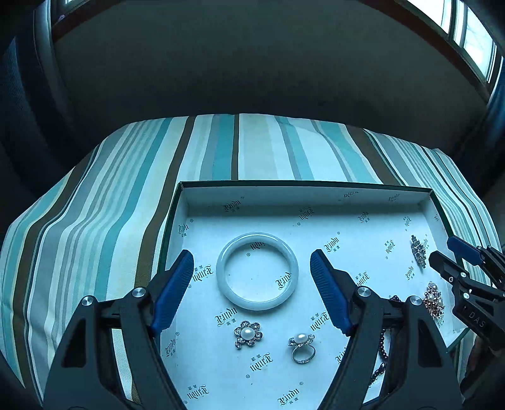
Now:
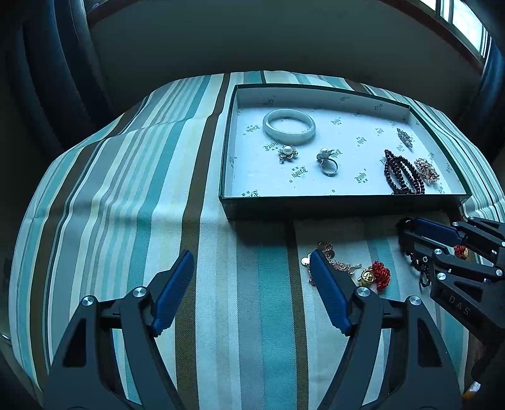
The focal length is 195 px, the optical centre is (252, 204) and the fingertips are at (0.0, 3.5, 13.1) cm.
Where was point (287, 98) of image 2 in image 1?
[260, 201]
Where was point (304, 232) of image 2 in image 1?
out of view
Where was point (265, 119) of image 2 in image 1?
[222, 259]
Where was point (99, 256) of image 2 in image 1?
out of view
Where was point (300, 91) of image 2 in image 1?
[280, 190]
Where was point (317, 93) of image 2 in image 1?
[308, 191]
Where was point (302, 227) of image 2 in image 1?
out of view
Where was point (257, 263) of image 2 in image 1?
out of view
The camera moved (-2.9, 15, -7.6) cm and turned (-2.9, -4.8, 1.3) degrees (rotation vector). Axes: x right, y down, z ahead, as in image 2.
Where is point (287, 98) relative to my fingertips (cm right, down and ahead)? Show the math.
Same point in image 1: (260, 201)
Lens distortion: too large to triangulate
Depth ≈ 26.5 cm
Right of the camera ≈ 5.4 cm
Down from the camera ≈ -16.3 cm
From the fingertips = (right, down, depth) - fingertips = (5.4, -16.3, 26.5) - (0.0, 3.5, 13.1) = (5.4, -19.8, 13.4) cm
If I closed now, would that point be between the fingertips? no
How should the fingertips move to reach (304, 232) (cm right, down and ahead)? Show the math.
Same point in image 1: out of view, so can't triangulate
Depth ≈ 16.0 cm
Right of the camera ≈ 4.4 cm
Down from the camera ≈ 2.4 cm
From the fingertips = (right, down, depth) - fingertips = (4.4, 2.4, 16.0) - (0.0, 3.5, 13.1) = (4.4, -1.1, 2.9) cm
If I closed now, would that point be between the fingertips? no
